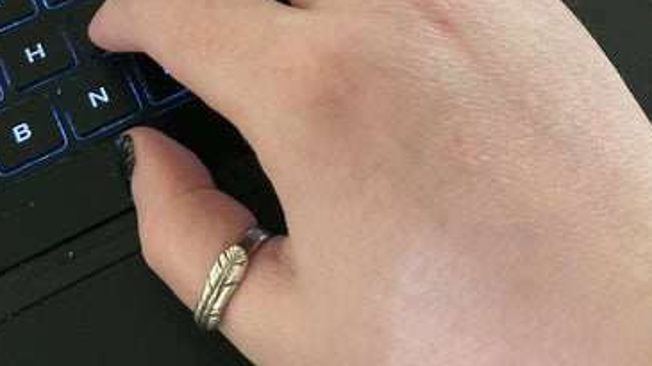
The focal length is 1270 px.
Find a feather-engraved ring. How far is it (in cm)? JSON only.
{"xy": [227, 277], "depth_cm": 25.3}
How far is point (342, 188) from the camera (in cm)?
24.3
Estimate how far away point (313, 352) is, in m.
0.25
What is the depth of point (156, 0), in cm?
27.2
